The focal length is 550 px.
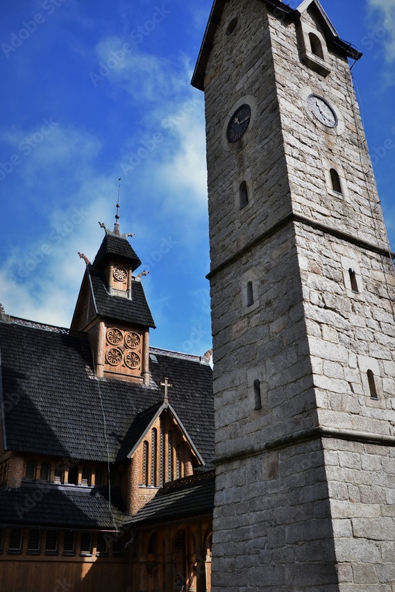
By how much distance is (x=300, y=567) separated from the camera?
8227 millimetres

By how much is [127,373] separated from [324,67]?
13.8 m

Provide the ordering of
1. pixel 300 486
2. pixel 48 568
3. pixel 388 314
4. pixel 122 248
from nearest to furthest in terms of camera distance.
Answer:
pixel 300 486 → pixel 388 314 → pixel 48 568 → pixel 122 248

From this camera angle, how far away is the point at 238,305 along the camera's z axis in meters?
11.2

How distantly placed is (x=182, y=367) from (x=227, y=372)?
1395cm

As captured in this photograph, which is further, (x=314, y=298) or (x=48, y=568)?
(x=48, y=568)

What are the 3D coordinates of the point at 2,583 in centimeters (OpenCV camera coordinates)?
(-525, 773, 1514)

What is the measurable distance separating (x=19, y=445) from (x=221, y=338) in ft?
28.2

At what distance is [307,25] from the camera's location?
44.4ft

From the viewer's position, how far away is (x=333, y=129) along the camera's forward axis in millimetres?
12474

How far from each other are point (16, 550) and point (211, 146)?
40.3ft

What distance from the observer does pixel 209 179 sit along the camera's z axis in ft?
44.6

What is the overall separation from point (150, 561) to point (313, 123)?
44.0ft

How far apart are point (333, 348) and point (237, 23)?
941cm

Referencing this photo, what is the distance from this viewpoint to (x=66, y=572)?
53.3 ft

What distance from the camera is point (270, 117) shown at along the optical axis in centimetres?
1164

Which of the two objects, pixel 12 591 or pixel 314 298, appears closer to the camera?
pixel 314 298

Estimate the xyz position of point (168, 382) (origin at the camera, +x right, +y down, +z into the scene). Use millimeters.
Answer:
(-1206, 3554, 23015)

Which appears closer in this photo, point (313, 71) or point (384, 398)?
point (384, 398)

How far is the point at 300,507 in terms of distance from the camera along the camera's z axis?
334 inches

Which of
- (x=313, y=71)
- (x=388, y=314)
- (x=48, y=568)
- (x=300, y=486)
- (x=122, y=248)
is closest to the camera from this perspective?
(x=300, y=486)

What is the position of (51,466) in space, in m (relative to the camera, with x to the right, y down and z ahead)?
(-4.58, 5.33, 17.47)

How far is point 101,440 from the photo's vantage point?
18.8 meters
